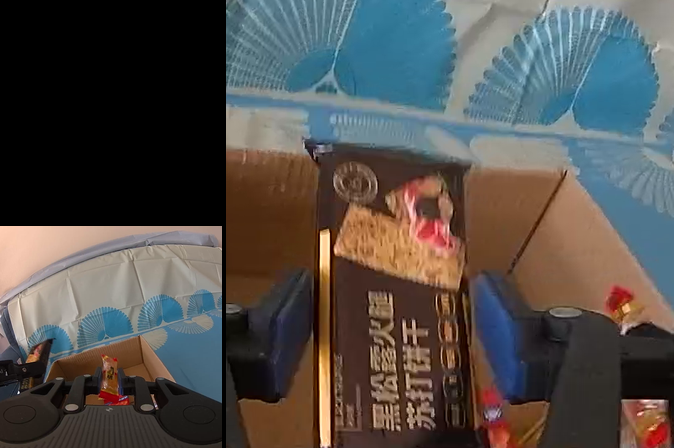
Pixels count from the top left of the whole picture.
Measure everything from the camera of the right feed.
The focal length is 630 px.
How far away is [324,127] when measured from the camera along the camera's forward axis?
0.593 metres

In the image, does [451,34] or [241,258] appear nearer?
[241,258]

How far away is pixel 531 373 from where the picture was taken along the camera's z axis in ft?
0.349

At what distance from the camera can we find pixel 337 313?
14.5 centimetres

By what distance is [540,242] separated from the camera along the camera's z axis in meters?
0.459

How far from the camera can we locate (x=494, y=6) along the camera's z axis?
0.622 m

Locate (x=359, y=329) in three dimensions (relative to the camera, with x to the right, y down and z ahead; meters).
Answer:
(-0.021, 0.025, 0.145)

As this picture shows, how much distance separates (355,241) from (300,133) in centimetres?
44.7

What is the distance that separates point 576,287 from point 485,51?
324mm

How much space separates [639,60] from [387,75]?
1.078 ft

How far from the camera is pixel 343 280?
150mm

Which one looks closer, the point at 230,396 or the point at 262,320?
the point at 230,396

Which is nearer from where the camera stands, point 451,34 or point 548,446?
point 548,446

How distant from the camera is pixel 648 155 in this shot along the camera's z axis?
2.531 ft

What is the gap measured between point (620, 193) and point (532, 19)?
0.714ft

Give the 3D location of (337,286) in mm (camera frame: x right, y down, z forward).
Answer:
(-27, 15, 149)

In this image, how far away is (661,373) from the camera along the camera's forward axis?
0.325 ft

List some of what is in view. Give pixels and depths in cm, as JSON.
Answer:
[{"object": "dark cracker packet", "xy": [395, 301], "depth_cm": 15.1}]
